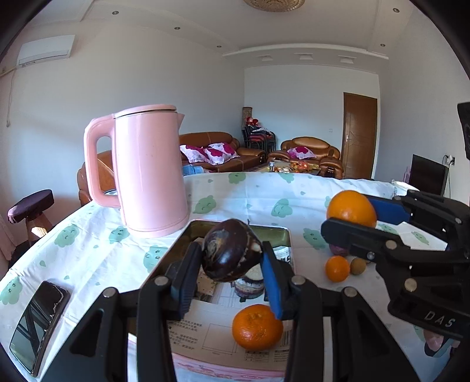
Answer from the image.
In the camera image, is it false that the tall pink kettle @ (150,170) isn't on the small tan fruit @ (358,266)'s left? Yes.
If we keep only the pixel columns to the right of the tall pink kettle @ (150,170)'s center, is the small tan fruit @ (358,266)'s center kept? Yes.
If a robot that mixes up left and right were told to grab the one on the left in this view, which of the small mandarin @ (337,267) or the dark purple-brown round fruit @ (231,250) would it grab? The small mandarin.
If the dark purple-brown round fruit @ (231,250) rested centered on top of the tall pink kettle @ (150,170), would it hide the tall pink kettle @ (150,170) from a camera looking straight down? No.
